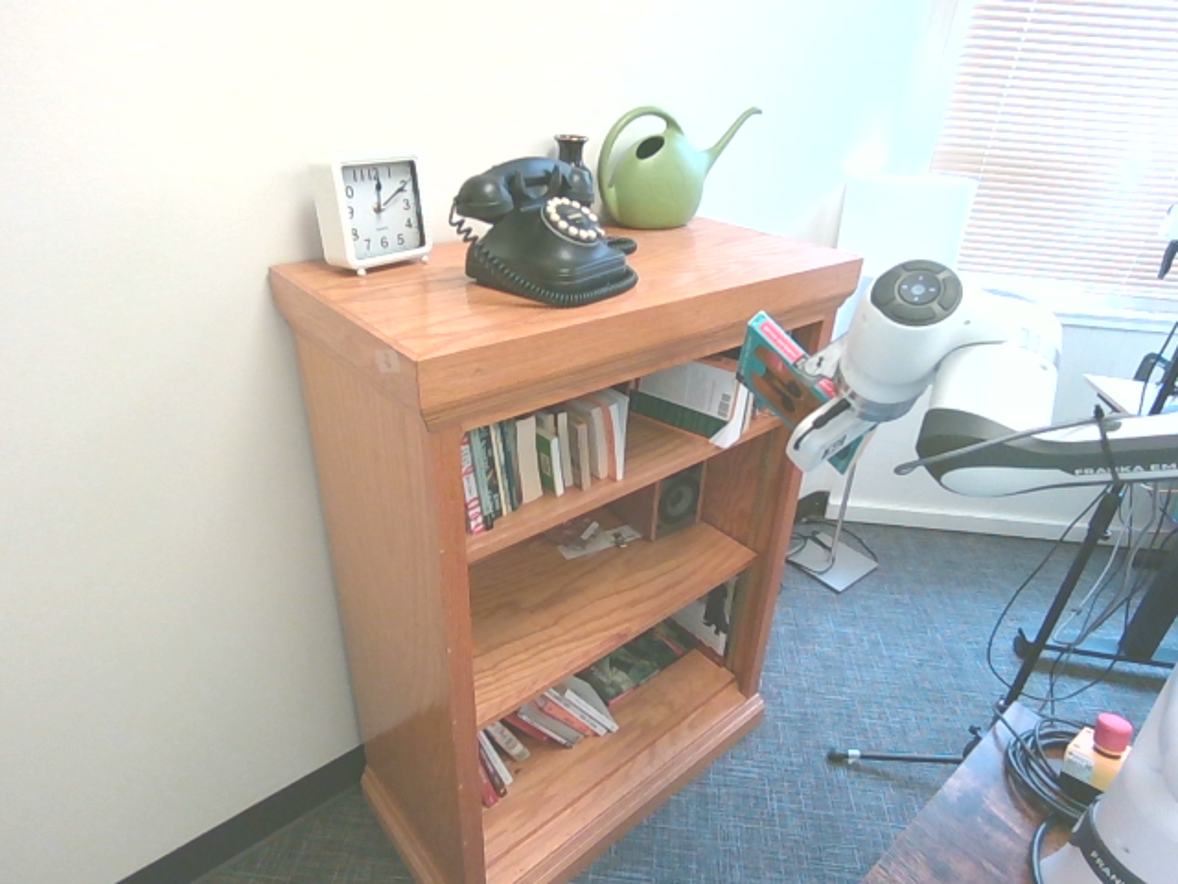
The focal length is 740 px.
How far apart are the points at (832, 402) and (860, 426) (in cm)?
5.0
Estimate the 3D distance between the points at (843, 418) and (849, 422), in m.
0.007
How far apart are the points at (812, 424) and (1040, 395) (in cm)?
20.5
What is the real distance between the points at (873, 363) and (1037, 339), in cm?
12.8
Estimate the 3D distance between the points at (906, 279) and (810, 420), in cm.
19.1
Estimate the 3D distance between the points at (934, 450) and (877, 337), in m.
0.11
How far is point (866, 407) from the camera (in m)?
0.73
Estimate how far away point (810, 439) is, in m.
0.77
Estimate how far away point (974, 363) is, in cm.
62.0
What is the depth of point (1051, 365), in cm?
61.6
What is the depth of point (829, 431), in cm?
76.2
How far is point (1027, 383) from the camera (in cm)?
60.2
